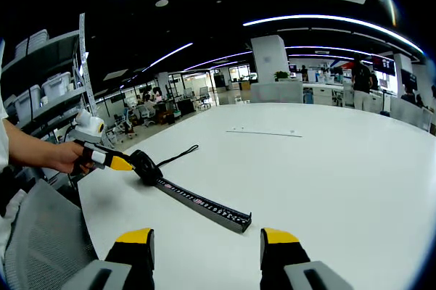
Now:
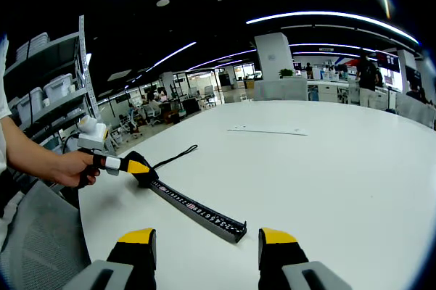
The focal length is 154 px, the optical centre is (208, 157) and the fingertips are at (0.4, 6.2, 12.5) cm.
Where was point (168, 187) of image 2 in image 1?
[173, 184]
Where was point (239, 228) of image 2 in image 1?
[245, 219]
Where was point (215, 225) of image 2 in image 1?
[223, 217]
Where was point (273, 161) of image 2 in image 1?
[272, 160]
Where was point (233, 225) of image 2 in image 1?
[239, 217]
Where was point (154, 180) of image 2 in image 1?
[158, 178]
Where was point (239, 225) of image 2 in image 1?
[244, 216]
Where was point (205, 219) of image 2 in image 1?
[213, 212]
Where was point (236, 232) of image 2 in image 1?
[242, 222]
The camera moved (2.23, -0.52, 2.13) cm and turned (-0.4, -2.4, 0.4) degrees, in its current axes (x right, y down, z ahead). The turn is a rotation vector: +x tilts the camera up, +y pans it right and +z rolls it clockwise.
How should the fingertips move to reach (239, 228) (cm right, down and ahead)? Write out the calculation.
Match in image 1: (245, 219)
Lens distortion: small
Without the rotation = (245, 219) rotated by (0.4, 2.4, -0.4) degrees = (252, 218)
Shift in x = 252 - 239 = 13 px
Pixels from centre = 252 - 208 = 44 px
Depth = (focal length * move right - pixels from centre * move ahead) / shift = (154 * 2.23 - 44 * 2.13) / 13 = (343.42 - 93.72) / 13 = 249.7 / 13 = 19.2 cm
Right of the camera ~ 4.2 cm
Down from the camera ~ 9.7 cm
Offset = (right, down, depth) - fingertips = (4.2, 9.7, 19.2) - (0.4, 6.2, 12.5) = (3.8, 3.5, 6.7) cm
Between the fingers? no
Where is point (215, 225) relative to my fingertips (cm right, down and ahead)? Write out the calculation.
Match in image 1: (223, 217)
Lens distortion: small
Without the rotation = (223, 217) rotated by (0.4, 2.4, -0.4) degrees = (230, 216)
Shift in x = 230 - 215 = 15 px
Pixels from centre = 230 - 208 = 22 px
Depth = (focal length * move right - pixels from centre * move ahead) / shift = (154 * 2.23 - 22 * 2.13) / 15 = (343.42 - 46.86) / 15 = 296.56 / 15 = 19.8 cm
Right of the camera ~ 0.9 cm
Down from the camera ~ 9.4 cm
Offset = (right, down, depth) - fingertips = (0.9, 9.4, 19.8) - (0.4, 6.2, 12.5) = (0.5, 3.2, 7.3) cm
Between the fingers? no
